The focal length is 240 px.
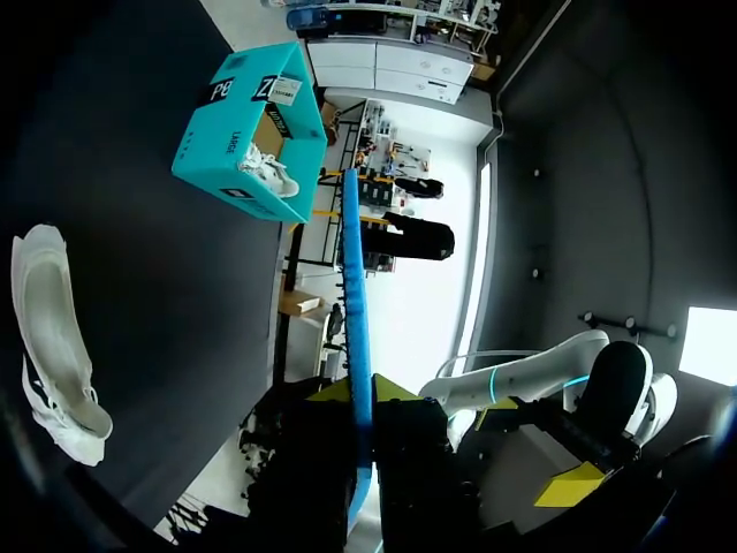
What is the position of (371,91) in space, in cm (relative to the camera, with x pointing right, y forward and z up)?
(6.8, 251.7, 254.5)

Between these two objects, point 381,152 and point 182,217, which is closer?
point 182,217

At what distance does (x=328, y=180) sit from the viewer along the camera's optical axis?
10.674 feet

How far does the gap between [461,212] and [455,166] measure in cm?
75.3

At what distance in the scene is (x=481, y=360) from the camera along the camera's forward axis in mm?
2929

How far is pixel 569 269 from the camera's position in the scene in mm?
2017

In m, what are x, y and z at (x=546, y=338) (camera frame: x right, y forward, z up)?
(2.138, 2.255, -0.663)

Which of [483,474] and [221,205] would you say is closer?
[221,205]

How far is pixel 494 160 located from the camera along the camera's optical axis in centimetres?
289.4

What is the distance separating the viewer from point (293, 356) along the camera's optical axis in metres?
3.344

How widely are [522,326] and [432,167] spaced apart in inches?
103.21

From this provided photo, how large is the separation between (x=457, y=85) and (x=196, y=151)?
10.307 feet

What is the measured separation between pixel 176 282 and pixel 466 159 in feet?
13.063

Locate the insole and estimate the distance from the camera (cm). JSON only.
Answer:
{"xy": [355, 288], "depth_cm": 8.3}

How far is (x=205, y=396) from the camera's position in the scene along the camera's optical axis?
0.456 m

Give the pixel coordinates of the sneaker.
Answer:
(52, 334)

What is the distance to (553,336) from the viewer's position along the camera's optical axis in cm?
213.4

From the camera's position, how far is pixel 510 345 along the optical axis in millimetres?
2863

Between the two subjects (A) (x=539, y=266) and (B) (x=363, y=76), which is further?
(A) (x=539, y=266)
